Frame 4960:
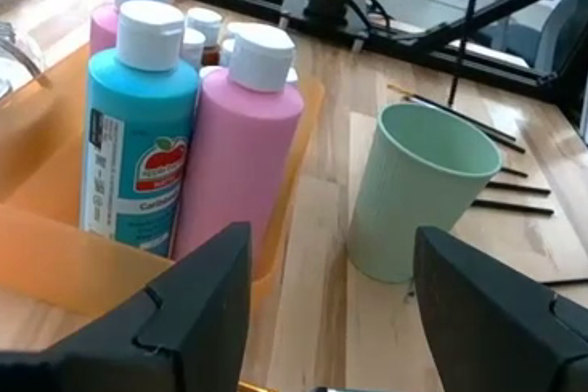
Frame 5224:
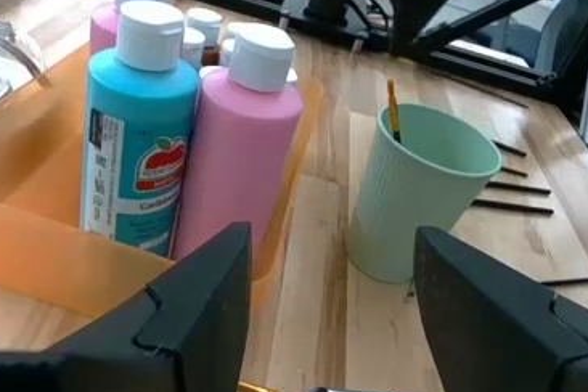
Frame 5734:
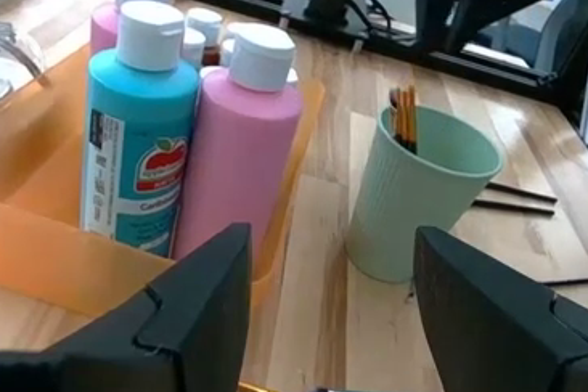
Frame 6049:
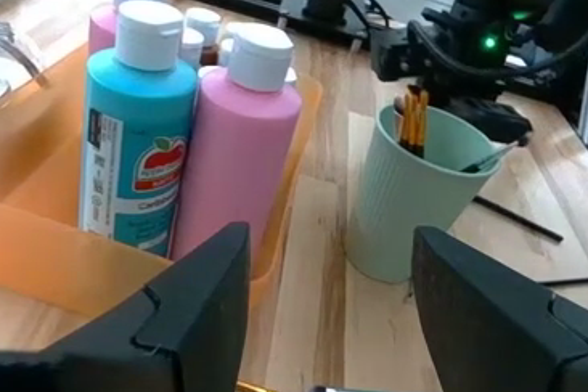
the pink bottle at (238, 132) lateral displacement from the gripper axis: 3 centimeters left.
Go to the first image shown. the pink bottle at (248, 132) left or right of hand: Left.
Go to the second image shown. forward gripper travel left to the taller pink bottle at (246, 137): 13 centimeters.
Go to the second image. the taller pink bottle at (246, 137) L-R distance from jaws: 3 centimeters left.
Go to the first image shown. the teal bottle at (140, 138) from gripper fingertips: 14 centimeters.
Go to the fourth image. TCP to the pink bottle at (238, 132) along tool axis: 14 centimeters.
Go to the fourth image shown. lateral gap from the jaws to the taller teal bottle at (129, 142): 9 centimeters left.
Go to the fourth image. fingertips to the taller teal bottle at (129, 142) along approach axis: 14 centimeters.
